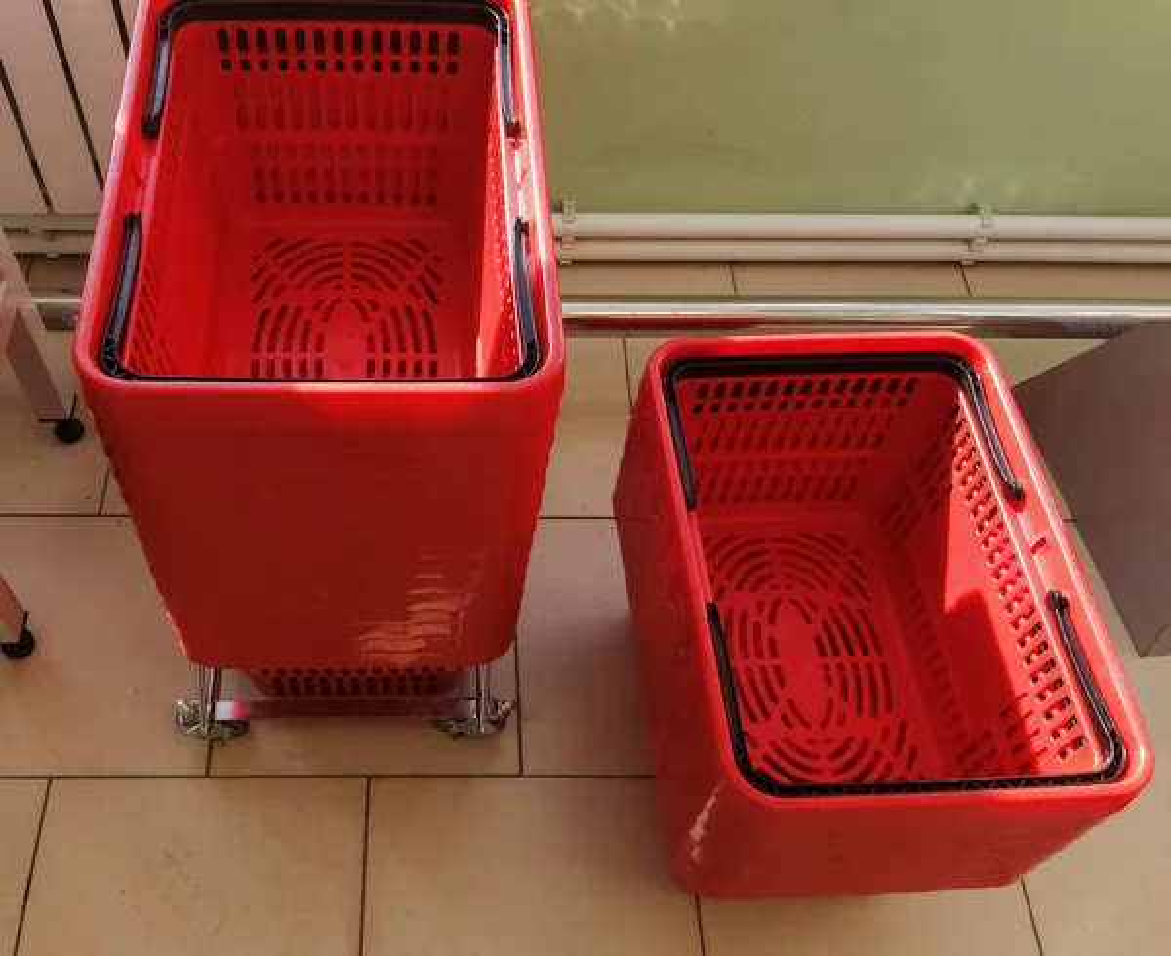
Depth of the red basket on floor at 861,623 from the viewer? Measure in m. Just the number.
1.3
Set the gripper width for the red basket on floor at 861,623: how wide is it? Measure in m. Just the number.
0.3
